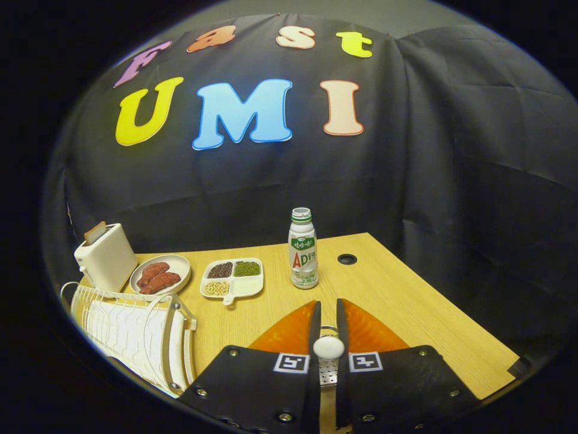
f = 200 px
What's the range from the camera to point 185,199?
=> 64.9 cm
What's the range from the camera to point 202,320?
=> 32.5 cm
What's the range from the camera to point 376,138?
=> 70.2 cm
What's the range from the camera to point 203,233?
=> 69.5 cm
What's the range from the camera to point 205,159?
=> 62.9 cm
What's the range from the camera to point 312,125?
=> 66.7 cm
